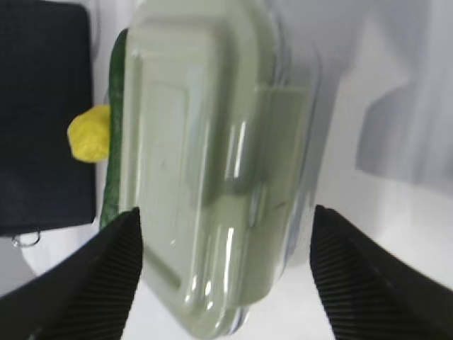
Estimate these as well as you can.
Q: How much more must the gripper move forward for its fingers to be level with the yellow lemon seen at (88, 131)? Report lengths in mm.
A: It's 167mm.
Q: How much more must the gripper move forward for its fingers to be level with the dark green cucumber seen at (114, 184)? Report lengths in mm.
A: It's 116mm.
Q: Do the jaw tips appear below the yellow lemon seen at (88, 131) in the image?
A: Yes.
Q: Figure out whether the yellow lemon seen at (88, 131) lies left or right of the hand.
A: Should be left.
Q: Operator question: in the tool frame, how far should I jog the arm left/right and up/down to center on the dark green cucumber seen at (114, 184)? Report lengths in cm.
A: The in-plane displacement from the gripper axis to the dark green cucumber seen at (114, 184) amounts to 7.5cm to the left and 4.5cm down.
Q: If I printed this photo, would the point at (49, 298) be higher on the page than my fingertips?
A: No.
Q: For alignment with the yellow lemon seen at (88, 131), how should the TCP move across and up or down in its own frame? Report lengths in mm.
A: The sideways and vertical offset from the gripper's axis to the yellow lemon seen at (88, 131) is 106mm to the left and 24mm down.
